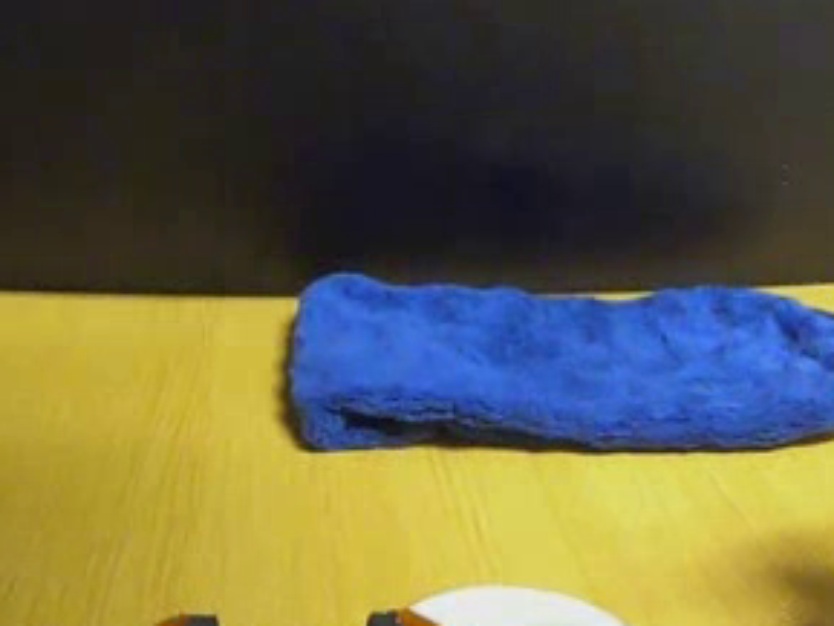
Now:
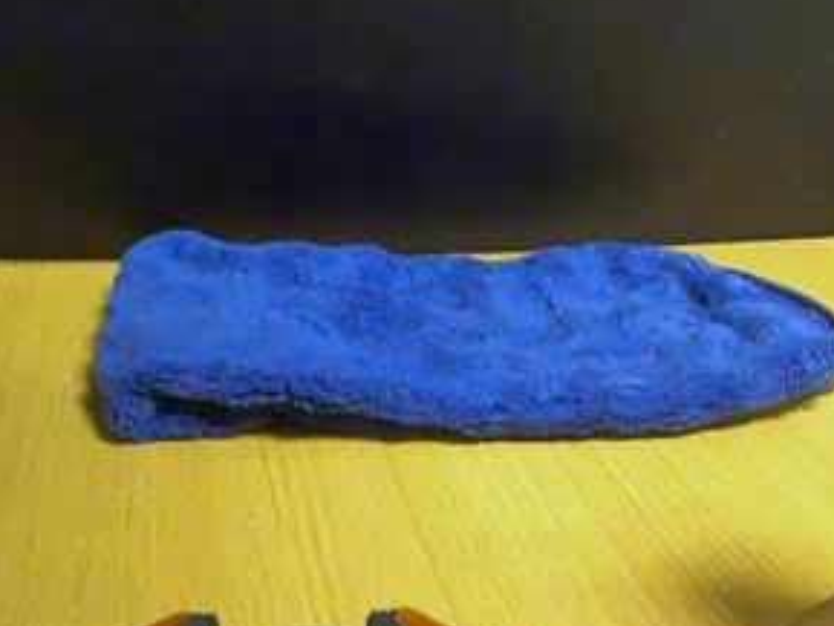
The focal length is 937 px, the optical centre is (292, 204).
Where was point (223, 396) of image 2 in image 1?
[401, 413]
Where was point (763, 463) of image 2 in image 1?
out of view
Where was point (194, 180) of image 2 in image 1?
[353, 227]
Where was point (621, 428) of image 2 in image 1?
[723, 443]
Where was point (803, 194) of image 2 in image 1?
out of view
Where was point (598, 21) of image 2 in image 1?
[711, 94]
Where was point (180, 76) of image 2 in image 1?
[356, 142]
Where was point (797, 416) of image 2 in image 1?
out of view
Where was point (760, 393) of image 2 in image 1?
out of view
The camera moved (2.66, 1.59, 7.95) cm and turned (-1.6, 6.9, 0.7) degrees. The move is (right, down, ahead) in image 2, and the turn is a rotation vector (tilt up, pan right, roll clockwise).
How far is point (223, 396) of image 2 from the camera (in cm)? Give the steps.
Same point in image 1: (401, 413)
Lens distortion: too large to triangulate
Depth by eye ≈ 35.9 cm
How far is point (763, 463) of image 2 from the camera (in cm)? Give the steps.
Same point in image 1: out of view, so can't triangulate
Depth by eye ≈ 33.5 cm
